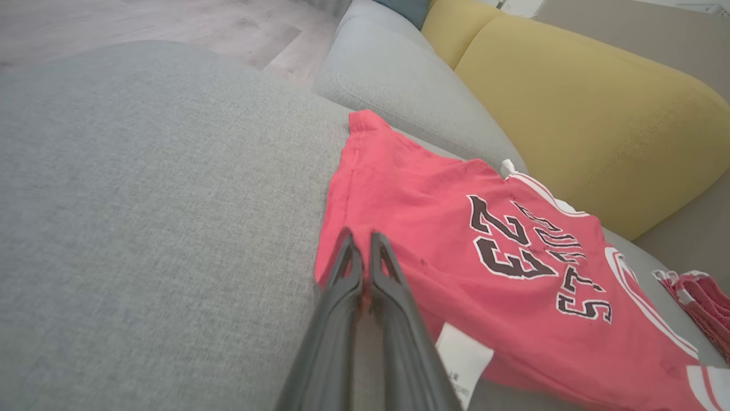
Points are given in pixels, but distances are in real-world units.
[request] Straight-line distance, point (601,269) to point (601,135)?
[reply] around 46.4 cm
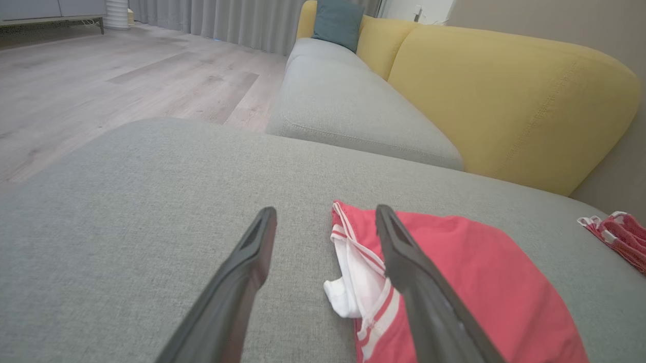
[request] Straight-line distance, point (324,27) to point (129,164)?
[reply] around 258.6 cm
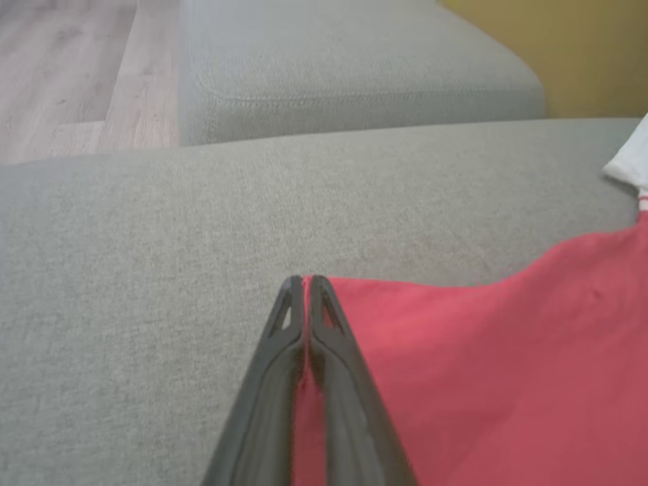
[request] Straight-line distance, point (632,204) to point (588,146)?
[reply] around 8.8 cm
